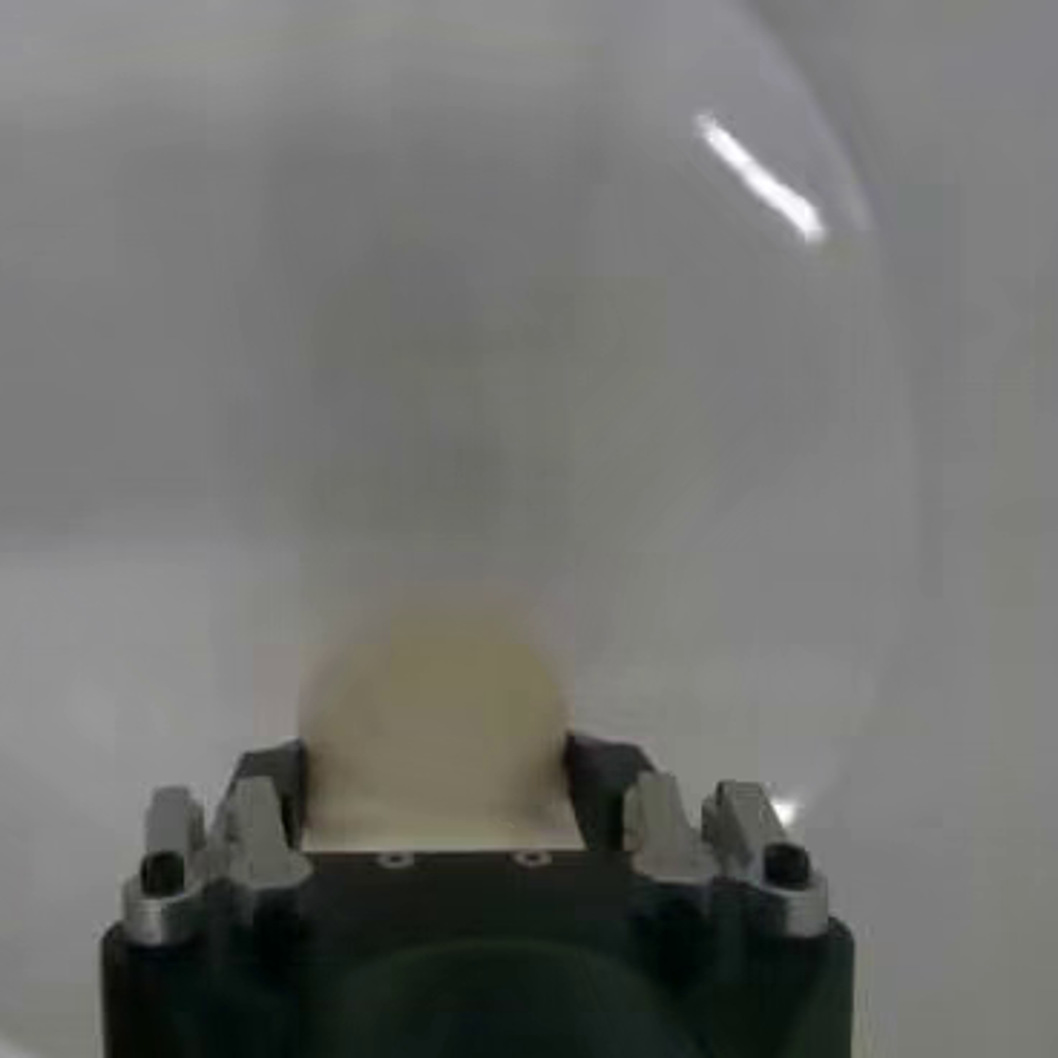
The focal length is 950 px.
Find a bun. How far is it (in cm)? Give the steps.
Position in the image: (435, 720)
Opposite edges: (300, 728), (567, 728)
Size in the image = 567 - 300 = 267 px
Actual size ≈ 6.4 cm
Distance = focal length × actual size / size in the image = 950 × 6.4 / 267 = 22.8 cm
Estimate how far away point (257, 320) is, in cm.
23.9
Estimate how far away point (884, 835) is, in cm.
29.8
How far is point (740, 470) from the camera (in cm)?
27.0
